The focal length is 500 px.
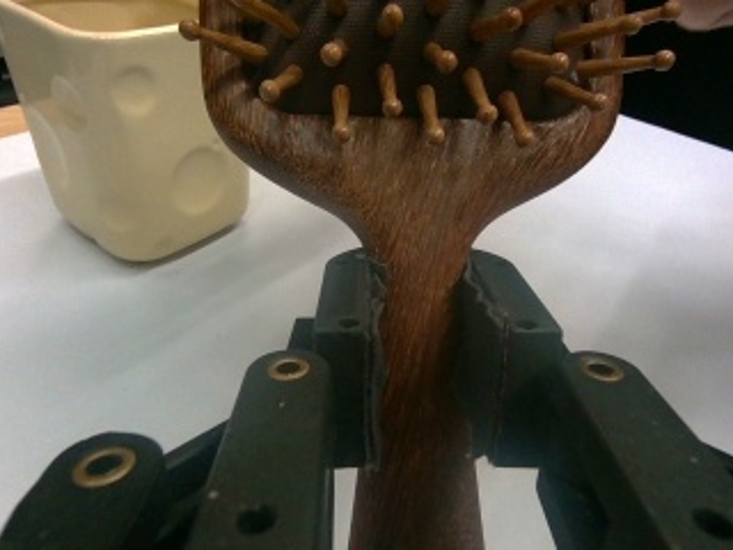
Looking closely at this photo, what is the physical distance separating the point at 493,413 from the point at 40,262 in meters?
0.244

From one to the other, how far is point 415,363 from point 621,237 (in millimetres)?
287

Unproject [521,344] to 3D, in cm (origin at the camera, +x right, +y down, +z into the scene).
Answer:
(2.3, 1.0, 7.3)

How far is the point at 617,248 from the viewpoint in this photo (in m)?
0.313

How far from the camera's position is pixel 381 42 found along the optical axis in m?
0.089

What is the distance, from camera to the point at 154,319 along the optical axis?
8.68 inches

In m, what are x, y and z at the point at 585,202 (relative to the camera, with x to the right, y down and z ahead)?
(0.156, -0.052, 0.353)

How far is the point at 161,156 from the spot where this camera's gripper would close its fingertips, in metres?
0.152

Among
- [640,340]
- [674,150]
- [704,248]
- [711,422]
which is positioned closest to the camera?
[711,422]

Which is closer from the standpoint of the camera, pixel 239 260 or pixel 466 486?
pixel 466 486

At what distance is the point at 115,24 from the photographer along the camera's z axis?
0.245m

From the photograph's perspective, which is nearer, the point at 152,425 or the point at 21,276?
the point at 152,425

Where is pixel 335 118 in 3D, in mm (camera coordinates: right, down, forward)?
(-5, -28, 87)

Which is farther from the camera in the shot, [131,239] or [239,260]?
[239,260]

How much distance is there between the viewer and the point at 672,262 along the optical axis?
30.8cm

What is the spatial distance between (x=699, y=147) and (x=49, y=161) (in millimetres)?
522

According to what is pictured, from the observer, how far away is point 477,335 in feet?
0.271

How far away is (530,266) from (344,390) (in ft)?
0.772

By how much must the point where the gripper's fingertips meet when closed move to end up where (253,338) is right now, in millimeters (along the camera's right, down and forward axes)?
(-61, 21, 107)

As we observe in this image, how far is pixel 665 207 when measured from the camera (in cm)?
36.4

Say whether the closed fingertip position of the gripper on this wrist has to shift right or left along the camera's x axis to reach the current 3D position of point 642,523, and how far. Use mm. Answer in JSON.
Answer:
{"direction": "right", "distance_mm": 16}

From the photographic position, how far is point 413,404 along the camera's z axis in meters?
0.088

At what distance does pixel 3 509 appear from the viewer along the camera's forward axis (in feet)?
0.504

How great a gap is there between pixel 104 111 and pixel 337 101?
14.4 centimetres

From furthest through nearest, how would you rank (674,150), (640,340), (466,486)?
1. (674,150)
2. (640,340)
3. (466,486)

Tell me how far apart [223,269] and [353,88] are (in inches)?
7.07

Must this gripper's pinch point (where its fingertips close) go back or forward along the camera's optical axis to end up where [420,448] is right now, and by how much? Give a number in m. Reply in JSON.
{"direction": "back", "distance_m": 0.025}
